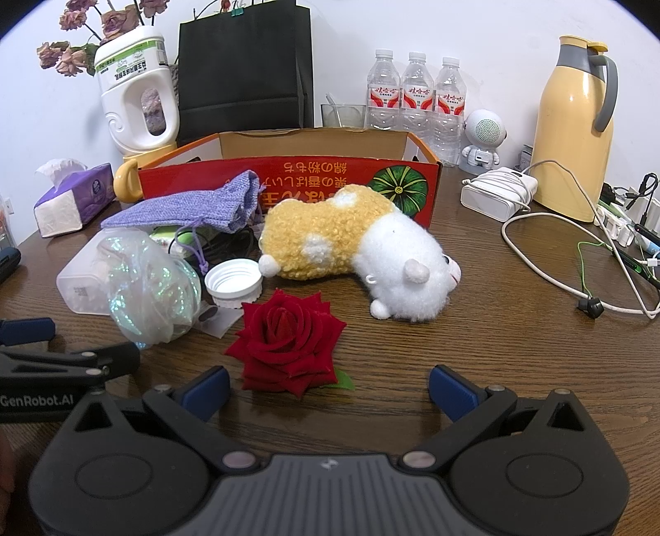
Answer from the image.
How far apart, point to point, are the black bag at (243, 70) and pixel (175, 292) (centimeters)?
48.6
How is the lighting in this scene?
Bright and fairly even
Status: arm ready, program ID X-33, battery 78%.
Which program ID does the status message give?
The program ID is X-33.
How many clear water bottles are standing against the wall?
There are three clear water bottles.
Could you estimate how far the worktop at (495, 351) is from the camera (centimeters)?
17.2
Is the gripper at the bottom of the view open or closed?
The gripper is open, with its two jaws spread apart.
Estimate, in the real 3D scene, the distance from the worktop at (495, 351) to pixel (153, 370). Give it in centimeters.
21.1
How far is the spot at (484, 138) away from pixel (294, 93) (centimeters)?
35.1
